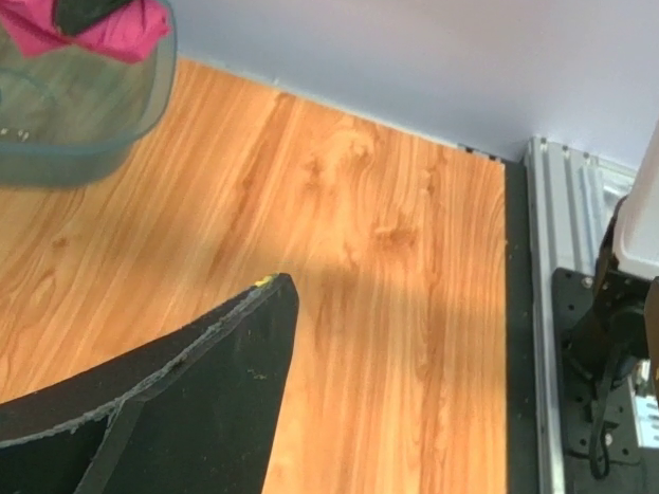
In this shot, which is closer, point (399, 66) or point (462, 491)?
point (462, 491)

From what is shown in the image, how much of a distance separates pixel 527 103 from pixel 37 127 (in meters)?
0.496

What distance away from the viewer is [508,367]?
0.592 meters

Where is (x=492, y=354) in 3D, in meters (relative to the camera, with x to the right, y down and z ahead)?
(0.144, 0.095, 0.595)

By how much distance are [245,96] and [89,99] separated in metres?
0.145

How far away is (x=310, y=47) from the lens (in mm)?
768

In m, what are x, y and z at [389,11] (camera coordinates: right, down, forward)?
(0.065, -0.252, 0.724)

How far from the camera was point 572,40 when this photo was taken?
2.329 feet

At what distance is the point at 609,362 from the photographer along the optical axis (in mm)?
563

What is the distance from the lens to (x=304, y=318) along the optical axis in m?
0.577

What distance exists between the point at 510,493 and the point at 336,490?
13.7cm

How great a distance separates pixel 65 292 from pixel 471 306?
32.7 cm

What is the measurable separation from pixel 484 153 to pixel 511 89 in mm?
82

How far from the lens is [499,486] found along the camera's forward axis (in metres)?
0.519

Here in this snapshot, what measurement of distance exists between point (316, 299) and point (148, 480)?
502mm

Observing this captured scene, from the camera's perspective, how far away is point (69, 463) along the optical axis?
7.4 cm

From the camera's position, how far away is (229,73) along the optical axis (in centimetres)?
75.1

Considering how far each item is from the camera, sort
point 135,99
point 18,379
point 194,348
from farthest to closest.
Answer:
point 135,99, point 18,379, point 194,348

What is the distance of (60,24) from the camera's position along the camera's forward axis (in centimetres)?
37.5

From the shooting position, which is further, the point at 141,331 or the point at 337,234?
the point at 337,234

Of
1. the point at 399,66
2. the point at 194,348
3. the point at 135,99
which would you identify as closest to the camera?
the point at 194,348

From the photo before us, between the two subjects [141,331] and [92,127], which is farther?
[92,127]

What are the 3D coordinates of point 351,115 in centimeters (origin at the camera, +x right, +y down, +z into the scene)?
(2.7, -14.4, 75.8)
